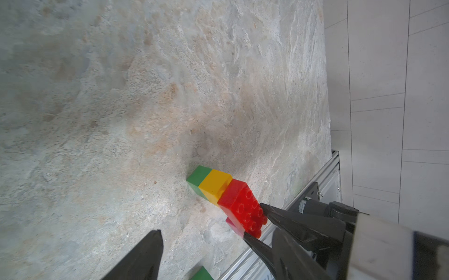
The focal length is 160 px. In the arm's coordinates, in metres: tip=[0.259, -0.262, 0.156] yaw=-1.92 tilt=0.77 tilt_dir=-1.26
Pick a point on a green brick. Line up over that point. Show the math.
Green brick: pixel (198, 176)
Where the gripper would land: (152, 185)
Error right in the image ≈ 0.057 m
Error up in the image ≈ 0.006 m
Image right, in the arm's axes = (cos(yaw), sin(yaw)) = (cos(-1.92), sin(-1.92)) = (-0.342, -0.940)
Image up, in the arm's axes = (-sin(yaw), cos(yaw)) = (0.940, -0.342)
Move = error right · image right + error up · image up = 0.057 · (-0.342, -0.940) + 0.006 · (0.940, -0.342) = (-0.014, -0.056) m
New position = tip + move = (0.259, -0.262) + (-0.014, -0.056) = (0.245, -0.318) m
Length of the move = √((-0.014)² + (-0.056)²) = 0.058 m
Lined up before the move (within 0.02 m)? 0.058 ≥ 0.02, so no
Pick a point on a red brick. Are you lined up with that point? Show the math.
Red brick: pixel (240, 208)
Where the gripper would land: (152, 185)
Error right in the image ≈ 0.063 m
Error up in the image ≈ -0.014 m
Image right, in the arm's axes = (cos(yaw), sin(yaw)) = (cos(-1.92), sin(-1.92)) = (-0.342, -0.940)
Image up, in the arm's axes = (-sin(yaw), cos(yaw)) = (0.940, -0.342)
Move = error right · image right + error up · image up = 0.063 · (-0.342, -0.940) + (-0.014) · (0.940, -0.342) = (-0.035, -0.054) m
New position = tip + move = (0.259, -0.262) + (-0.035, -0.054) = (0.224, -0.316) m
Length of the move = √((-0.035)² + (-0.054)²) = 0.064 m
Lined up (within 0.02 m)? 0.064 ≥ 0.02, so no
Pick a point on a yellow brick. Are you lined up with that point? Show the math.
Yellow brick: pixel (214, 185)
Where the gripper would land: (152, 185)
Error right in the image ≈ 0.057 m
Error up in the image ≈ 0.003 m
Image right, in the arm's axes = (cos(yaw), sin(yaw)) = (cos(-1.92), sin(-1.92)) = (-0.342, -0.940)
Image up, in the arm's axes = (-sin(yaw), cos(yaw)) = (0.940, -0.342)
Move = error right · image right + error up · image up = 0.057 · (-0.342, -0.940) + 0.003 · (0.940, -0.342) = (-0.017, -0.055) m
New position = tip + move = (0.259, -0.262) + (-0.017, -0.055) = (0.242, -0.317) m
Length of the move = √((-0.017)² + (-0.055)²) = 0.058 m
Lined up (within 0.02 m)? 0.058 ≥ 0.02, so no
